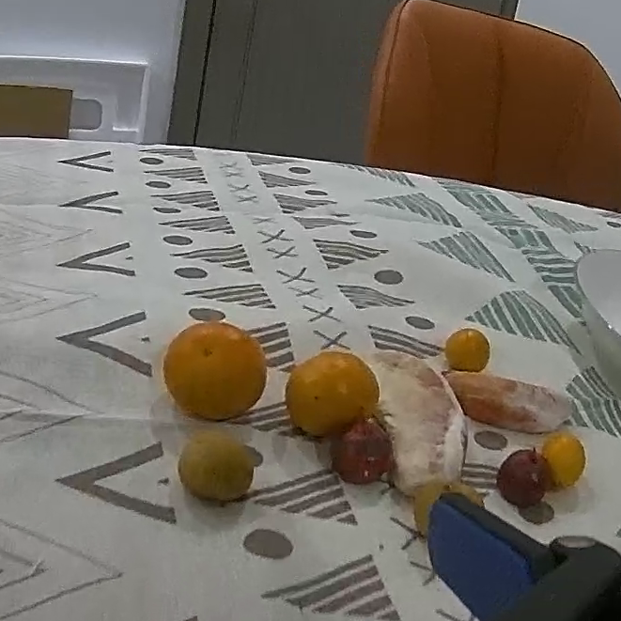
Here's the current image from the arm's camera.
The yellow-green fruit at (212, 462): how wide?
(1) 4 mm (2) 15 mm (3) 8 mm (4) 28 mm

(4)

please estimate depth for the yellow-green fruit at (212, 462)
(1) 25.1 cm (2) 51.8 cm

(1)

